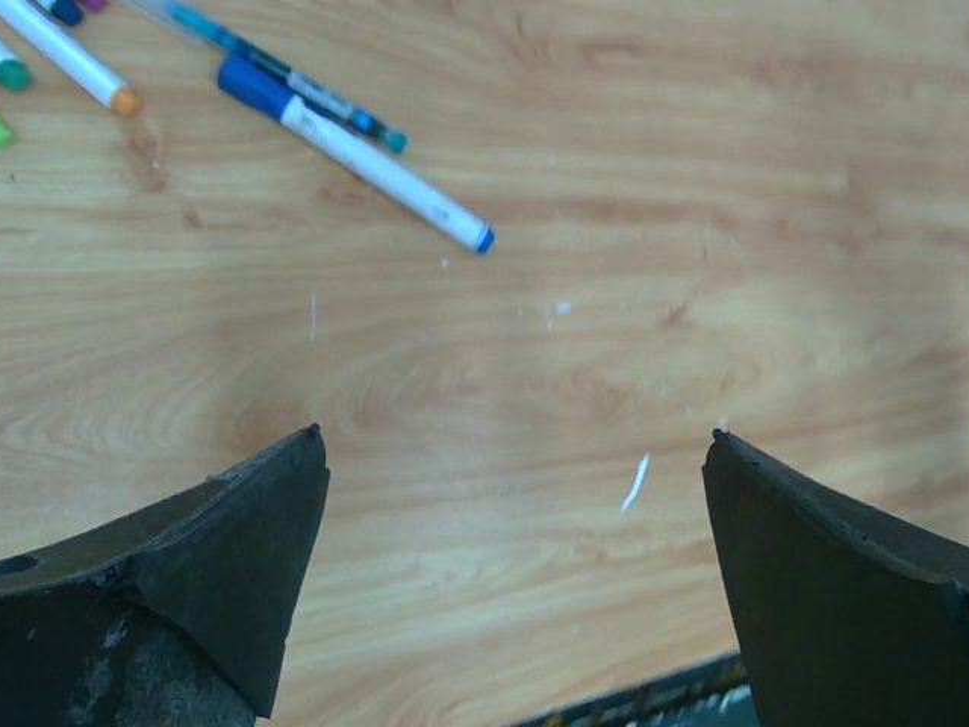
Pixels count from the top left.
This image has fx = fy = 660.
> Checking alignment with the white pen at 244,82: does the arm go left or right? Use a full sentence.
The white pen at 244,82 lies to the gripper's left.
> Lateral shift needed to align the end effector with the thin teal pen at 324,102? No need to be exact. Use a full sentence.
Relative to the jaws, the side-to-side position of the thin teal pen at 324,102 is 4 in left.
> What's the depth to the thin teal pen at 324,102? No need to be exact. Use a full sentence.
From where the picture was taken, the thin teal pen at 324,102 is about 12 in away.
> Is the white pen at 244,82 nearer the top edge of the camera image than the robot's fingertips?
Yes.
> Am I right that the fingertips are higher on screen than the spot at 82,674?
Yes.
